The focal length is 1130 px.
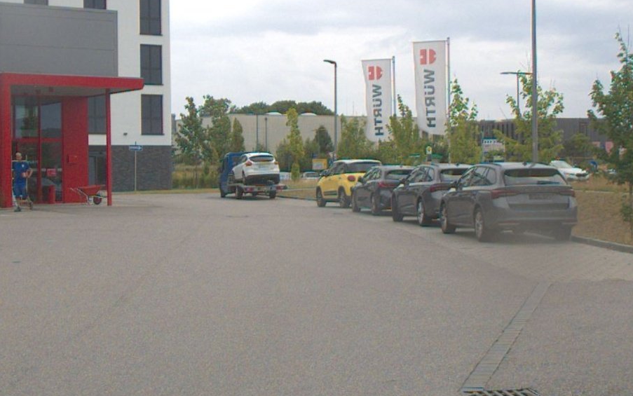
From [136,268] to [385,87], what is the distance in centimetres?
4112

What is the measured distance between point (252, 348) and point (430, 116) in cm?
4111

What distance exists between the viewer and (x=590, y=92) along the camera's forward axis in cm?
3214

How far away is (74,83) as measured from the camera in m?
38.9

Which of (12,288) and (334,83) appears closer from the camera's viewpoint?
(12,288)

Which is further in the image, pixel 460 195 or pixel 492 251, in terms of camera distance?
pixel 460 195

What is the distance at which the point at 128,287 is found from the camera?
14.1 metres

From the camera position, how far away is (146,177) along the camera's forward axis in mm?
74695

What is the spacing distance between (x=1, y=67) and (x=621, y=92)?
20.1 m

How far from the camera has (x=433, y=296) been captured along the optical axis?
516 inches

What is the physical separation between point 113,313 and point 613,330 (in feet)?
16.0

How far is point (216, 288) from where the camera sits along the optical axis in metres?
13.9

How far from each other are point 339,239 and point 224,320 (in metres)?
11.8

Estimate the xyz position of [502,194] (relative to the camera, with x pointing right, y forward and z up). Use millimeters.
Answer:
(3474, 21561, 70)

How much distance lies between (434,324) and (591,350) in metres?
1.99

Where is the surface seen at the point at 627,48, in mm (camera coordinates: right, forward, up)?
(8493, 31784, 3925)

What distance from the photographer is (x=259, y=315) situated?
37.6 feet

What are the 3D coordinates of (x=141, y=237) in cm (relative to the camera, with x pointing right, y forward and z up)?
(-374, 2398, -80)

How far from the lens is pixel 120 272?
15934 millimetres

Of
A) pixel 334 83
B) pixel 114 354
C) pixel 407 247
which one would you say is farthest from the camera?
pixel 334 83

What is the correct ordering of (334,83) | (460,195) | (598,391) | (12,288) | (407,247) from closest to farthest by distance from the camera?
(598,391)
(12,288)
(407,247)
(460,195)
(334,83)

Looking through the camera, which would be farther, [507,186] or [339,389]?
[507,186]

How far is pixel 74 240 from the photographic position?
23.0 m
